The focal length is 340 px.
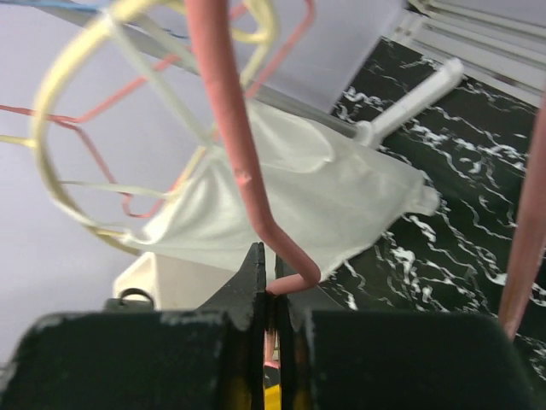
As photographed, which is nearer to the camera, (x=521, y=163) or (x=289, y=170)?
(x=289, y=170)

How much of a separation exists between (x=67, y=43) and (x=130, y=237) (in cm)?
33.7

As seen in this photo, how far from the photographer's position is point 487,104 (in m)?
0.460

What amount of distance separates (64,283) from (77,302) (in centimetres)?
7.9

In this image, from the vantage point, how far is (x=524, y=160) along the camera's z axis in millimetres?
410

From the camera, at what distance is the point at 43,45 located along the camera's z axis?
484 mm

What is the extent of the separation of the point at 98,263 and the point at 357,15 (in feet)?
2.492

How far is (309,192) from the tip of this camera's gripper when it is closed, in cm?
18.4

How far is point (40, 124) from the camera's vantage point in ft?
0.720

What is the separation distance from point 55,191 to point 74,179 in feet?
1.227

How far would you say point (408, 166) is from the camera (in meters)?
0.381

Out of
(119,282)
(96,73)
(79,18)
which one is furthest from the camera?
(119,282)

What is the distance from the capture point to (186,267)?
2.051 feet

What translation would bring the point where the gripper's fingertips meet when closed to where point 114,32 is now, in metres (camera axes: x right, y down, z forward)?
(-0.079, -0.107, 0.015)

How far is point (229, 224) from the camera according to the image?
373 millimetres

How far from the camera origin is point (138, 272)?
0.663 metres

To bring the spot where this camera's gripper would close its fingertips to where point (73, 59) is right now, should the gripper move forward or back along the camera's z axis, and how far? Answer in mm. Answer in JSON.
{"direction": "forward", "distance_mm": 30}

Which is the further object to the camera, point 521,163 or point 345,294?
point 345,294

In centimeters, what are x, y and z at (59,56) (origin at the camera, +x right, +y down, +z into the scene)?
(-32.8, -22.9, 49.9)

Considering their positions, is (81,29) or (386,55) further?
(386,55)

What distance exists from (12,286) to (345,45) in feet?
2.833

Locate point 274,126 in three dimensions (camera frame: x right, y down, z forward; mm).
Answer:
(-2, -62, 253)

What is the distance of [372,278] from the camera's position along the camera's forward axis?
0.550 m

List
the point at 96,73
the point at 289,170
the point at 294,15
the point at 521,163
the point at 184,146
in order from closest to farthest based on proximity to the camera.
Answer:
the point at 289,170 < the point at 521,163 < the point at 96,73 < the point at 294,15 < the point at 184,146

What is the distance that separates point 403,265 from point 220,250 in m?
0.280

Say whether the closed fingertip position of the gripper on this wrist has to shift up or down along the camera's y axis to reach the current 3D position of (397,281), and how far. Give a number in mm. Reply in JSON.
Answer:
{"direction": "down", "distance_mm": 92}

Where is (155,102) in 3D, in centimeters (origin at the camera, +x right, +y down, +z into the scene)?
(-21.5, -19.0, 59.2)
